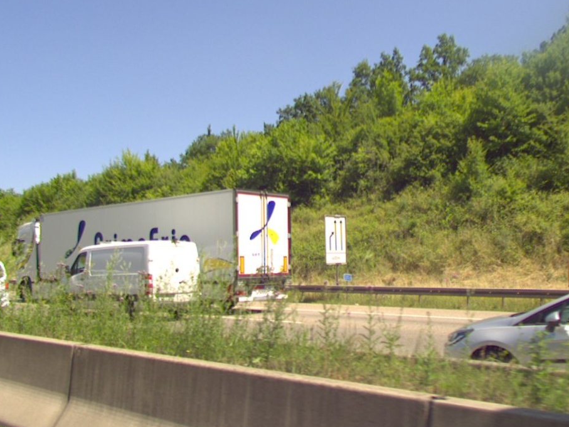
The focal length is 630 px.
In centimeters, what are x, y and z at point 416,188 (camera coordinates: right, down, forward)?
(761, -136, 3581)

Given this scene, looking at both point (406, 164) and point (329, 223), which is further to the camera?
point (406, 164)

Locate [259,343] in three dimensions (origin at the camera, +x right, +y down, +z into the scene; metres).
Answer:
(-0.53, 2.73, 13.33)

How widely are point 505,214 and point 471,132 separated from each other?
7.98 m

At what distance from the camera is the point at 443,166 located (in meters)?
35.5

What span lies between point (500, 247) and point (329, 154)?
1725cm

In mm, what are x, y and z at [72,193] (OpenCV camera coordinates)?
(-20935, -1874, 63121)

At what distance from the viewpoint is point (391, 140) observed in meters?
39.9

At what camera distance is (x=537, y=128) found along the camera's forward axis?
33335 millimetres

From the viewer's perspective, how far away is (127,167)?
59353 mm

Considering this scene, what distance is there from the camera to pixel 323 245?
25.7 m

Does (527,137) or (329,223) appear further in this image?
(527,137)

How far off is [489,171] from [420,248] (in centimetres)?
571

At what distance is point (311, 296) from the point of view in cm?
512

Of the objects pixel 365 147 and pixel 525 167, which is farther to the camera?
pixel 365 147

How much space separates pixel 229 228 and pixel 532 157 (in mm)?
19462

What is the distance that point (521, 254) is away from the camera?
26000mm

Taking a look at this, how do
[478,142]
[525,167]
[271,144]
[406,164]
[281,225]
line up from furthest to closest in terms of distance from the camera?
[271,144] → [406,164] → [478,142] → [525,167] → [281,225]

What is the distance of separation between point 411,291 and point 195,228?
27.5 feet

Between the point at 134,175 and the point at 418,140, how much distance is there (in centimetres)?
3064

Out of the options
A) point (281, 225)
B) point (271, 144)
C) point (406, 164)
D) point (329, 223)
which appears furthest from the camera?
point (271, 144)

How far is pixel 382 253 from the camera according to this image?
31.2 m

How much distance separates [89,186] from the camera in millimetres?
64248
